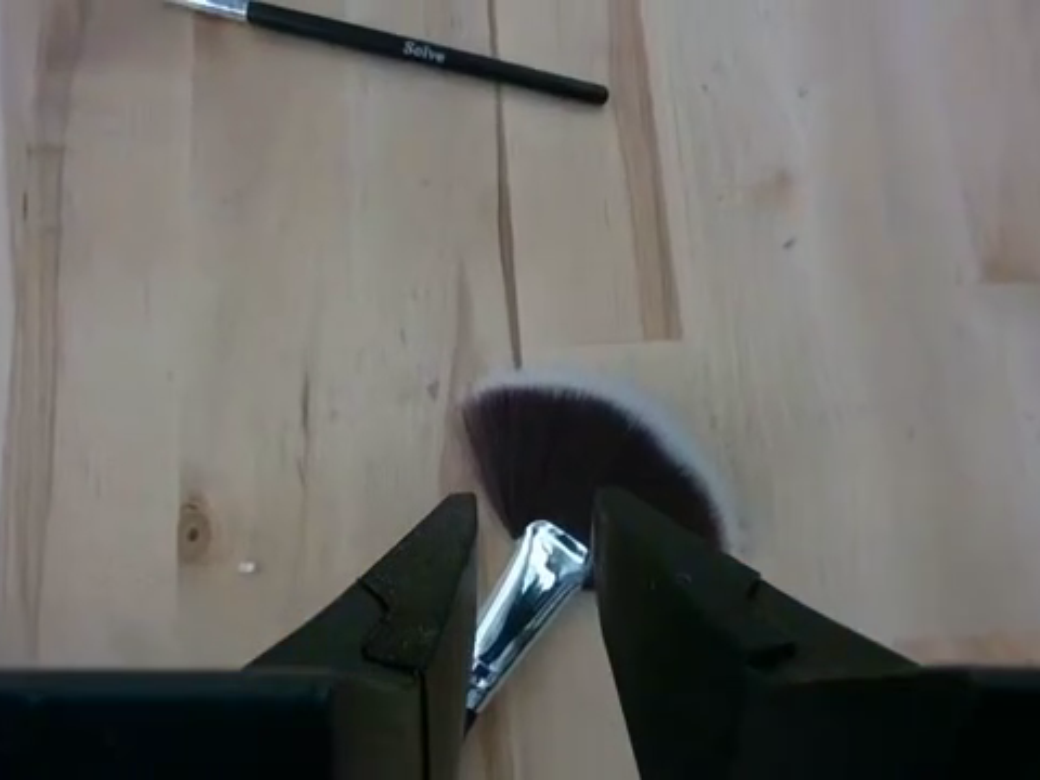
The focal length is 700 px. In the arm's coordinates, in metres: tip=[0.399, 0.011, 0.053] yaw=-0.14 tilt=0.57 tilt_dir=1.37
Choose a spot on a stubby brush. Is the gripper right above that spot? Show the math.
Stubby brush: pixel (568, 434)
Spot straight below the gripper: (506, 531)
Error right in the image ≈ 0.016 m
Error up in the image ≈ 0.023 m
Image right, in the arm's axes = (cos(yaw), sin(yaw)) = (cos(-0.14), sin(-0.14)) = (0.990, -0.140)
Image up, in the arm's axes = (-sin(yaw), cos(yaw)) = (0.140, 0.990)
Move = error right * image right + error up * image up = 0.016 * (0.990, -0.140) + 0.023 * (0.140, 0.990) = (0.019, 0.021) m
Goal = tip + move = (0.399, 0.011) + (0.019, 0.021) = (0.418, 0.032) m
Length of the move = sqrt(0.019^2 + 0.021^2) = 0.028 m
Lined up (within 0.02 m)? 0.028 >= 0.02, so no
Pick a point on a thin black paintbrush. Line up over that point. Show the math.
Thin black paintbrush: pixel (588, 94)
Spot straight below the gripper: (506, 531)
Error right in the image ≈ 0.025 m
Error up in the image ≈ 0.122 m
Image right, in the arm's axes = (cos(yaw), sin(yaw)) = (cos(-0.14), sin(-0.14)) = (0.990, -0.140)
Image up, in the arm's axes = (-sin(yaw), cos(yaw)) = (0.140, 0.990)
Move = error right * image right + error up * image up = 0.025 * (0.990, -0.140) + 0.122 * (0.140, 0.990) = (0.042, 0.117) m
Goal = tip + move = (0.399, 0.011) + (0.042, 0.117) = (0.441, 0.128) m
Length of the move = sqrt(0.042^2 + 0.117^2) = 0.124 m
Lined up already (within 0.02 m)? 0.124 >= 0.02, so no
